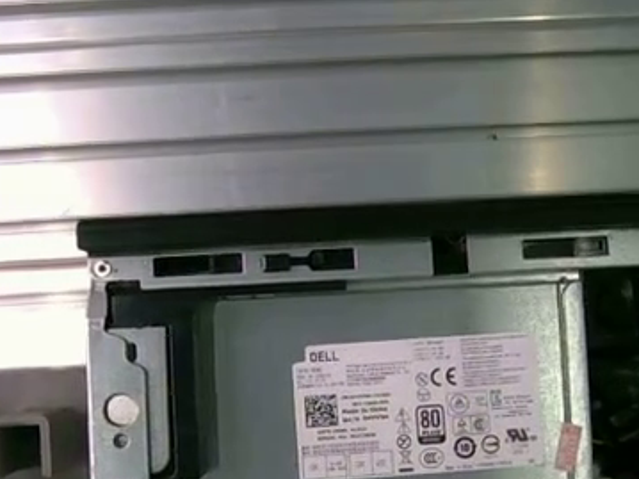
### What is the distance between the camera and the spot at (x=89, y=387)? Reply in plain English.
Roughly 20.0 cm.

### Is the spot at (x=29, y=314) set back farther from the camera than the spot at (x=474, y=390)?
yes

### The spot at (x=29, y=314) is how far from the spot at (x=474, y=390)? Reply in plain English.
Approximately 25.5 cm.

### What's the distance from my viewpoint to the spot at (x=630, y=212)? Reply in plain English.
About 21.7 cm from the camera.

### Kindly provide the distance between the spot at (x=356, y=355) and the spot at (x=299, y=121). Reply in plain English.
roughly 20.1 cm

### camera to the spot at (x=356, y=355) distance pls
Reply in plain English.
The depth is 21.8 cm.

